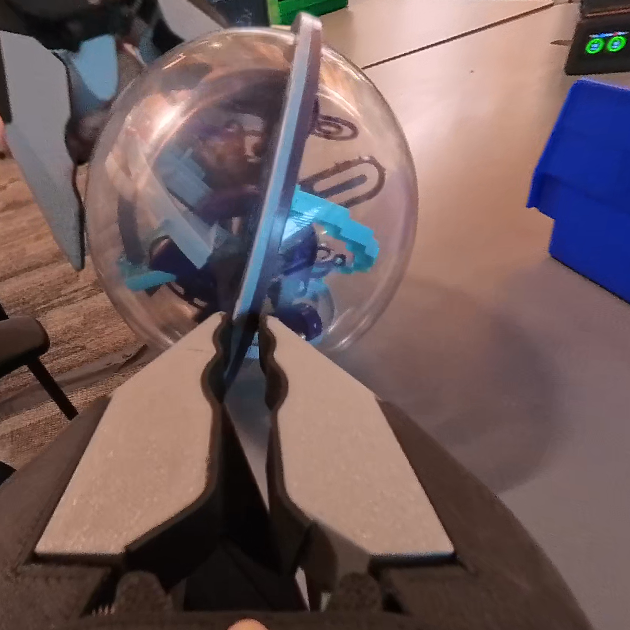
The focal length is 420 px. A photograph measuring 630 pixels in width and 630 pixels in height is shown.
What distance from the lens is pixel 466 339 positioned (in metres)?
0.256

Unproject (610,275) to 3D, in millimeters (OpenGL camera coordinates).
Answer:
(160, 19, -269)

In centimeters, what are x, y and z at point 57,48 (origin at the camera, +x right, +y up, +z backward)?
(-12.6, 12.8, -20.0)

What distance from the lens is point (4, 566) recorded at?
5.1 centimetres

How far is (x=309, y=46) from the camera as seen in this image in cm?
13.9

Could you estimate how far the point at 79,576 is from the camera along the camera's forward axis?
0.171 feet

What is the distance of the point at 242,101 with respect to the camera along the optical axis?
0.153m

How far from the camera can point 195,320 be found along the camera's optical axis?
156 millimetres

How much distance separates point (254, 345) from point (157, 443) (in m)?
0.078

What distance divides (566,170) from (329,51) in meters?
0.161

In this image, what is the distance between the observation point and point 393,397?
22.7 cm

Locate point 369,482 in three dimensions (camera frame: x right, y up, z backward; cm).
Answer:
(0.9, -3.1, -7.5)

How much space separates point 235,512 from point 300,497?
0.135 metres

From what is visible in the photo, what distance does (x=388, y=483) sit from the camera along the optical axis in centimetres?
7.6

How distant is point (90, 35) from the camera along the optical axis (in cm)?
20.8
